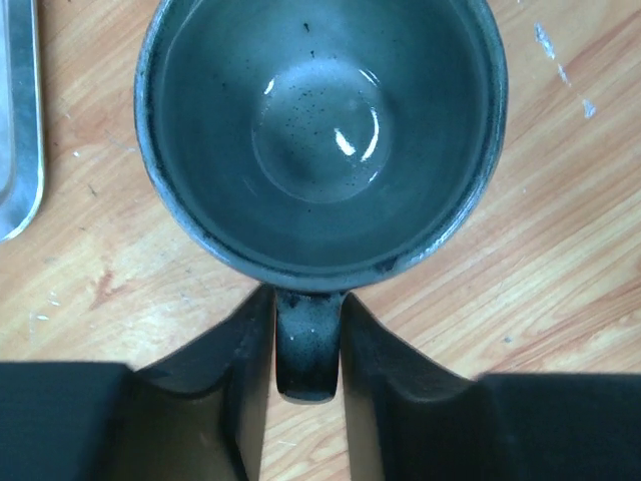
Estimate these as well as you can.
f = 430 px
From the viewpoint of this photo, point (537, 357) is 0.198 meters away.
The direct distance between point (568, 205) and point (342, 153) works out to 0.104 meters.
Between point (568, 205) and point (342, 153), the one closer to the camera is point (342, 153).
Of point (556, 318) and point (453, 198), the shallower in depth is point (453, 198).
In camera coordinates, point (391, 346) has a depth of 0.095 meters.
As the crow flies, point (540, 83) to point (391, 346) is 0.135 meters.
